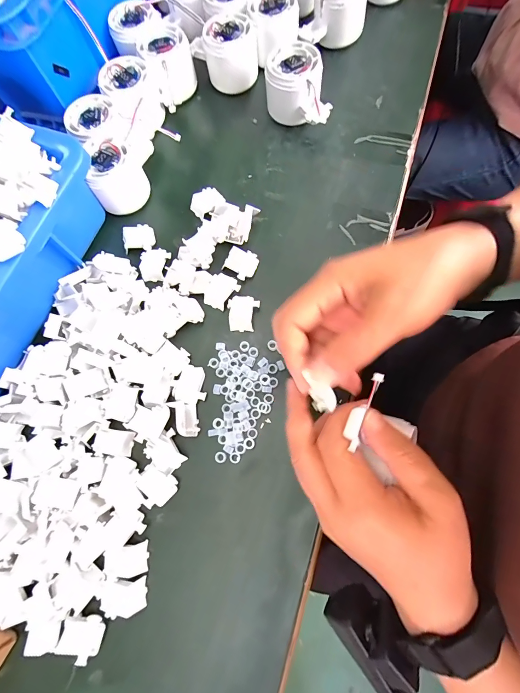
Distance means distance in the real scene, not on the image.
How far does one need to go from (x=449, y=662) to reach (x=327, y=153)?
1.410ft

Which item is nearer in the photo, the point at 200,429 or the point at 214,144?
the point at 200,429

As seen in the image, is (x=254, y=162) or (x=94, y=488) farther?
(x=254, y=162)

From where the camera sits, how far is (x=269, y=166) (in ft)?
1.177

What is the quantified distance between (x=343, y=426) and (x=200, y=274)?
19.9 centimetres

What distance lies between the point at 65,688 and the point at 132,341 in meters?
0.262

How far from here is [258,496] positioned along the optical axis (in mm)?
264

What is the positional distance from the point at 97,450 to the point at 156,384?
7.4 centimetres

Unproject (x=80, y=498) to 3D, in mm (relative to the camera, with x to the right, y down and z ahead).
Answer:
(-141, 119, 254)

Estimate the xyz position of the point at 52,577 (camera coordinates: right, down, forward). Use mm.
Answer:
(-156, 173, 244)

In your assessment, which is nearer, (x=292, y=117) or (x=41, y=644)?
(x=41, y=644)

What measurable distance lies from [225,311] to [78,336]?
0.133 m

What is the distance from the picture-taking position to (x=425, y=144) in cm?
57.5

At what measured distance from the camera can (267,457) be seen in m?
0.271

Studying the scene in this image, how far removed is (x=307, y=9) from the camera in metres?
0.372

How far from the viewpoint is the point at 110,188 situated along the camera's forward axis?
1.048 feet

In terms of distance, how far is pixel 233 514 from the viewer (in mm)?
262

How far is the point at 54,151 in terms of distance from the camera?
0.276 meters

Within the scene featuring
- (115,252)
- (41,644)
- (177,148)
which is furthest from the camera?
(177,148)

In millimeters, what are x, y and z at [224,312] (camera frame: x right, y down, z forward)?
(-34, -33, 310)

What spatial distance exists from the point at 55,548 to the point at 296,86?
0.468 m

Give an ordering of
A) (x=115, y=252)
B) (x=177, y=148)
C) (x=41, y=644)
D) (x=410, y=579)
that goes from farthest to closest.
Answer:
(x=177, y=148)
(x=115, y=252)
(x=41, y=644)
(x=410, y=579)

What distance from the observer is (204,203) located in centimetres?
33.8
